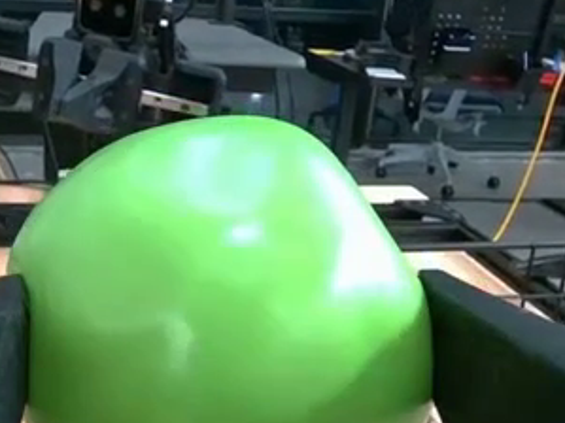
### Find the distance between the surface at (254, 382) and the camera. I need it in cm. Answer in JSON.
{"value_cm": 8.4}

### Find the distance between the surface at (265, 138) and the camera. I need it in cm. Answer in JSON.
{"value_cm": 10.3}

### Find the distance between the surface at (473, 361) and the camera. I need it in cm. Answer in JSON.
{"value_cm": 9.0}

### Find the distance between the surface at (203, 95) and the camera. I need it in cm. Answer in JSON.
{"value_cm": 44.6}

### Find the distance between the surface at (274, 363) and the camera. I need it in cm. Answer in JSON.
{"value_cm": 8.4}

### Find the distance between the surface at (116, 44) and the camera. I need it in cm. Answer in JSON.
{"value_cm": 41.9}

